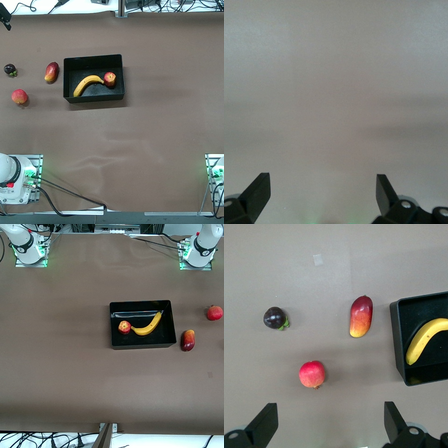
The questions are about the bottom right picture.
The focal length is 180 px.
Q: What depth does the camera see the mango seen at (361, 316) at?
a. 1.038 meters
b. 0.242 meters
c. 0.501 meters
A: c
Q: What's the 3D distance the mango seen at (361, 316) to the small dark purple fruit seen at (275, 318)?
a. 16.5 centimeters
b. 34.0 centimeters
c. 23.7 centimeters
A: c
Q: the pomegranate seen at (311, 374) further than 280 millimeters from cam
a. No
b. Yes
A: b
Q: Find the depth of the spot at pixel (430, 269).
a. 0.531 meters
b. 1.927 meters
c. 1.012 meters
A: a
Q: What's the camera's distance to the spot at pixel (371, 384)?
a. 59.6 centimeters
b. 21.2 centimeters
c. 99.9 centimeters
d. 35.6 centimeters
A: a
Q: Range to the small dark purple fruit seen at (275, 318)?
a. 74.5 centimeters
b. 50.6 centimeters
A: b
